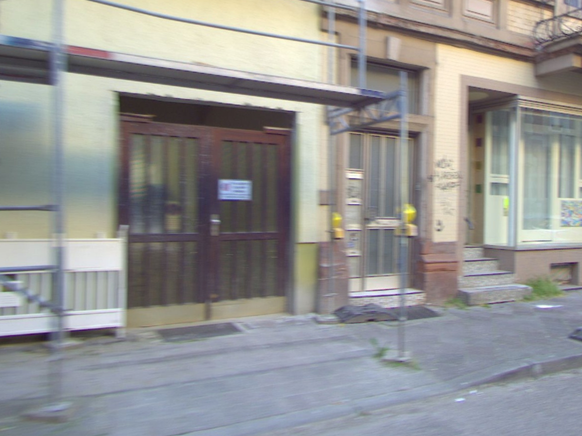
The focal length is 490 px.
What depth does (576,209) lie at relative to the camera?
9.74 meters

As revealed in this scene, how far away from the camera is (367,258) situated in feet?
23.5

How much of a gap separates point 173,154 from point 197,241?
3.44 ft

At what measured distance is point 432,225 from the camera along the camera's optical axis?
24.2 feet

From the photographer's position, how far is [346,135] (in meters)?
6.96

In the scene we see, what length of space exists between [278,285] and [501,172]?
4930 millimetres

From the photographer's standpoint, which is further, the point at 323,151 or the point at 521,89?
the point at 521,89

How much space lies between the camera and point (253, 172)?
7.57m

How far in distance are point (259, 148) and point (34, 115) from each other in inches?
101

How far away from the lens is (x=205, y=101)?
599 centimetres

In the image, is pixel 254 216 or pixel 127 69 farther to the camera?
pixel 254 216

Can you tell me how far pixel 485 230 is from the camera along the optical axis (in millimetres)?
8752

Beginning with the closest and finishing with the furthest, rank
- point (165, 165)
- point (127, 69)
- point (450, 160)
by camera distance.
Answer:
point (127, 69) → point (165, 165) → point (450, 160)

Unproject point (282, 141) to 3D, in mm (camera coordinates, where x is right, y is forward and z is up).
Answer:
(-110, 6540, 978)

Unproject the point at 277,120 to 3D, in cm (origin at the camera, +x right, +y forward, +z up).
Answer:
(-19, 684, 131)

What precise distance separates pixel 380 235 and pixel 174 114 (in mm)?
5725

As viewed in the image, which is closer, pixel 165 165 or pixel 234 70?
pixel 234 70

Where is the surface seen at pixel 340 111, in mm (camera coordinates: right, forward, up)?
(602, 5899, 1241)

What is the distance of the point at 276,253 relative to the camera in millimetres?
6528

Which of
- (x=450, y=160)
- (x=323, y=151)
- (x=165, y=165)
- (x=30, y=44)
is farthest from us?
(x=450, y=160)

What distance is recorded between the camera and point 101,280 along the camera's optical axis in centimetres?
547

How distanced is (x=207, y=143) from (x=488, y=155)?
5.41 meters

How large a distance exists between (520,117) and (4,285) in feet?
28.2
